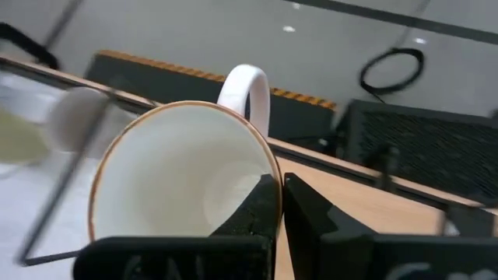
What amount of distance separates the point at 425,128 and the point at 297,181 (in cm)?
73.0

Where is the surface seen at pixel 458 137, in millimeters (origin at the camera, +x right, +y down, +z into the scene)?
(546, -11, 651)

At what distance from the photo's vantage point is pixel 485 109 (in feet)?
3.988

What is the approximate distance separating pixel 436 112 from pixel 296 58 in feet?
2.849

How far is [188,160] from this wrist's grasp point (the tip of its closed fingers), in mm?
51

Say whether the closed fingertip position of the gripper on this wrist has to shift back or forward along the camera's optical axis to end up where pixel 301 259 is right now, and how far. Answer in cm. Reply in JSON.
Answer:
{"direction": "back", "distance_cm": 3.8}

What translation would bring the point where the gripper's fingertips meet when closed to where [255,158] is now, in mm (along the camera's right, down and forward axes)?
(-8, -10, 15)

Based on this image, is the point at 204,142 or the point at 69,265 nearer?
the point at 204,142

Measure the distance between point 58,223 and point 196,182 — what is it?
42.3 centimetres

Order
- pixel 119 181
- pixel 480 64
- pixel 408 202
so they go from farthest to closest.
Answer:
1. pixel 480 64
2. pixel 408 202
3. pixel 119 181

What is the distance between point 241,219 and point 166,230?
0.078 metres

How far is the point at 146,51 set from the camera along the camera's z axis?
5.037 ft

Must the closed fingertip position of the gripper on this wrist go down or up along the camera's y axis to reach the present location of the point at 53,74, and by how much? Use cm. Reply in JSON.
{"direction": "up", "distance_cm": 14.8}

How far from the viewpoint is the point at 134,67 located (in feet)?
4.881

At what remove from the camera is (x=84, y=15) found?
1667 mm

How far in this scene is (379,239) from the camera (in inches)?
1.38

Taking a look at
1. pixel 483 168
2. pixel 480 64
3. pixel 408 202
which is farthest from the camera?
pixel 480 64

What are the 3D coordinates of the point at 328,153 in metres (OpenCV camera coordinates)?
(0.279, 0.043, 0.894)

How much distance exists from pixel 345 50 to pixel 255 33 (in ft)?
1.749

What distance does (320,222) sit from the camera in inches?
2.49

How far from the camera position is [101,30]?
1619 millimetres

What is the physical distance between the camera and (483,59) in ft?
4.237

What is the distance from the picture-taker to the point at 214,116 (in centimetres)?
11.9

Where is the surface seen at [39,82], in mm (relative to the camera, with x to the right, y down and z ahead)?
(-424, -118, 499)

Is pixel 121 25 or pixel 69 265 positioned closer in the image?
pixel 69 265

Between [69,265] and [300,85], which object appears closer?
[69,265]

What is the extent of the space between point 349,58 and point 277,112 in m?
0.515
